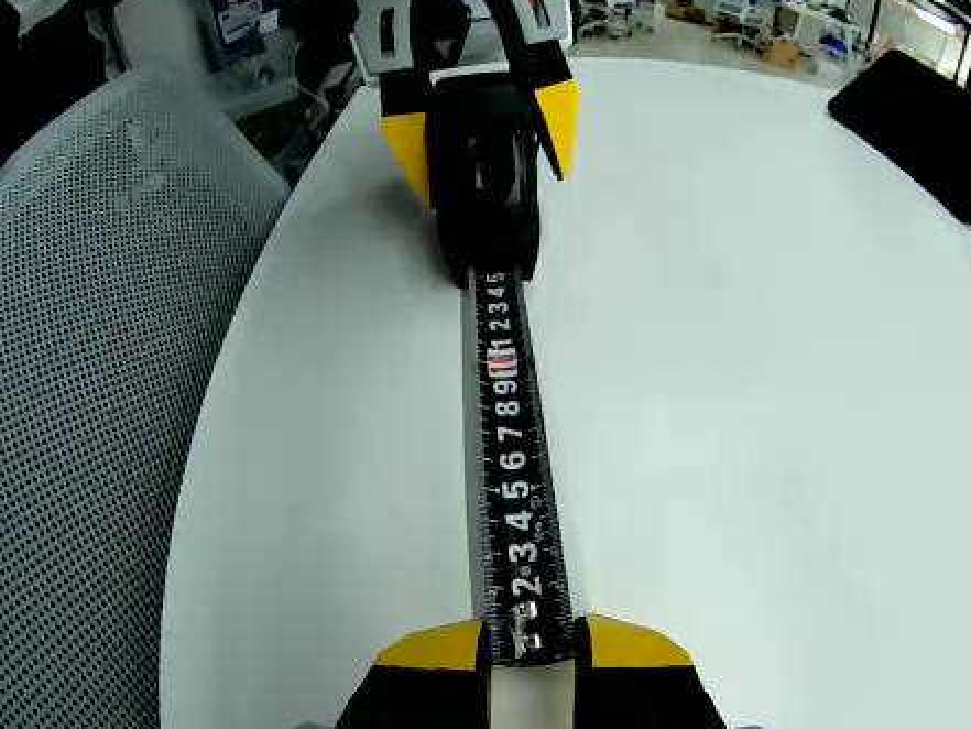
teleop here, will the short dark numbered blade near <520, 545> fit between the pads at 5 cm open?
[A] No
[B] Yes
B
